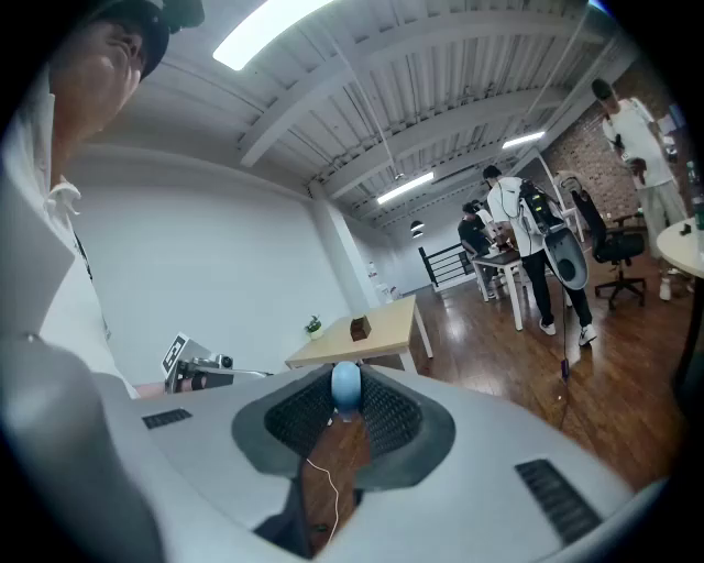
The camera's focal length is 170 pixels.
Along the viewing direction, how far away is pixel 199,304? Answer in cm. 82.6 cm.
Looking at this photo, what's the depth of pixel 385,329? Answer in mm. 1071 mm.
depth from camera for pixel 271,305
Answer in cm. 131.6 cm.
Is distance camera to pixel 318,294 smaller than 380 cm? Yes.
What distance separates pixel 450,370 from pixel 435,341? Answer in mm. 624 mm.
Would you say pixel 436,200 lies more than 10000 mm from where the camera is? No.
